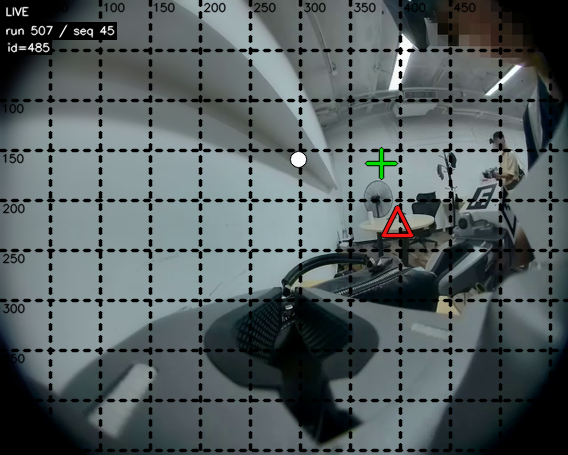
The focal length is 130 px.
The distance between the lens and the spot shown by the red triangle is one hundred thirty-nine centimetres.
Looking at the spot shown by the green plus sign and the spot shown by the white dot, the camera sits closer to the spot shown by the white dot.
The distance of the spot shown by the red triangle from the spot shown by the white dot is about one hundred forty-seven centimetres.
